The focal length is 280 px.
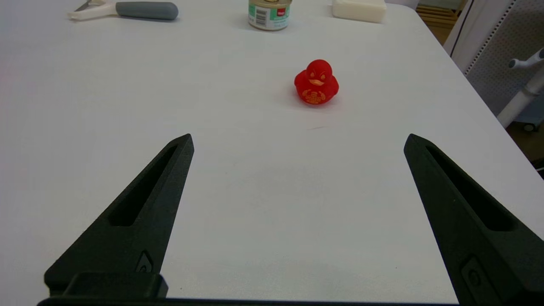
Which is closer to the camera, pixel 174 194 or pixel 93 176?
pixel 174 194

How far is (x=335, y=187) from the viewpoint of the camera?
0.271m

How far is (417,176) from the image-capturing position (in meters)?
0.120

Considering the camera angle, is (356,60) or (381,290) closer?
(381,290)

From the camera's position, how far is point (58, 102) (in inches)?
13.26

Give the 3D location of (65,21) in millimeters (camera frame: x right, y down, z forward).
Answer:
(-348, -270, 496)

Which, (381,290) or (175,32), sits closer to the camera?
(381,290)

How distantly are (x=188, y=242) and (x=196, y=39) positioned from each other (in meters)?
0.362

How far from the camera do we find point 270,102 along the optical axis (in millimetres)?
354

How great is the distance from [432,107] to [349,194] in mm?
218

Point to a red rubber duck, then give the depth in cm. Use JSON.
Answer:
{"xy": [315, 82], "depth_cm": 33.2}

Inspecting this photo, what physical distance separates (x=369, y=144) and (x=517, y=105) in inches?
46.58

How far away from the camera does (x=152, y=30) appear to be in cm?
47.9

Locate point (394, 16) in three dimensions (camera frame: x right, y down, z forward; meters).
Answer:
(0.333, -0.329, 0.590)

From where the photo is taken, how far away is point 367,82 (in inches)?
15.66

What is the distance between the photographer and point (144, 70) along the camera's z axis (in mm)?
391

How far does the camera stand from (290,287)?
8.21 inches

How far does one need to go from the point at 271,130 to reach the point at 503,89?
1.342m
